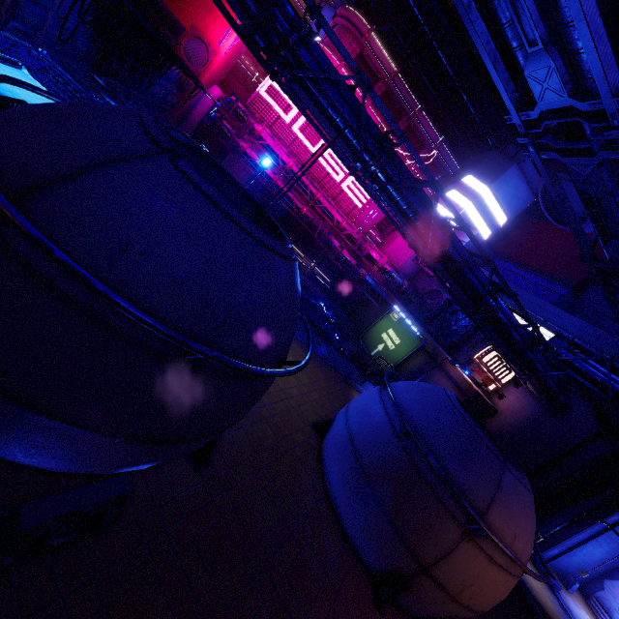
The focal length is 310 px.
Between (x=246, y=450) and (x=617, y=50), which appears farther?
(x=246, y=450)

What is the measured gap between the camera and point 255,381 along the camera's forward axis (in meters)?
5.97

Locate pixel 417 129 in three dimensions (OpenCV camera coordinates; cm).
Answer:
(1416, -2368, 4062)

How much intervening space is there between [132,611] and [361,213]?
43.0 meters

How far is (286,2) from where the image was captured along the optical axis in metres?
10.8

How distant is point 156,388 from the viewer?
177 inches

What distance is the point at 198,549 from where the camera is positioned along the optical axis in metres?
6.12

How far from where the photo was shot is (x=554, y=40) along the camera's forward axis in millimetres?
6059

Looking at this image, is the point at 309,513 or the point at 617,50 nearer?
the point at 617,50

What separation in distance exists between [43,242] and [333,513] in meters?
10.5

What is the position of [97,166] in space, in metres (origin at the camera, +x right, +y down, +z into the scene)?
(-2.88, -1.94, 4.20)

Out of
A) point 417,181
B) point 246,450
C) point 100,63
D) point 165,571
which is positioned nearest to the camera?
point 165,571

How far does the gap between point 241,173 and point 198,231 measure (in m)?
39.9

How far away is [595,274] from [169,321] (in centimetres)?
1161

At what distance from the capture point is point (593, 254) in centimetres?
883

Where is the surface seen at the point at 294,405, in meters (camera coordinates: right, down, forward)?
(-0.63, 4.04, 13.00)

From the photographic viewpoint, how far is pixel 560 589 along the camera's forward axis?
2309cm

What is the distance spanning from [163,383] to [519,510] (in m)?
10.6

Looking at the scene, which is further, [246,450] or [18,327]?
[246,450]

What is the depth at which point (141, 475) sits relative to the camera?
6301 mm

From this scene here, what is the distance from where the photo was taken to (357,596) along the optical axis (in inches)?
328

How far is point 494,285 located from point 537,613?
59.3ft

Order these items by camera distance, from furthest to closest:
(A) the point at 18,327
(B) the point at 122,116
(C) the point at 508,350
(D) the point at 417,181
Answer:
1. (C) the point at 508,350
2. (D) the point at 417,181
3. (B) the point at 122,116
4. (A) the point at 18,327
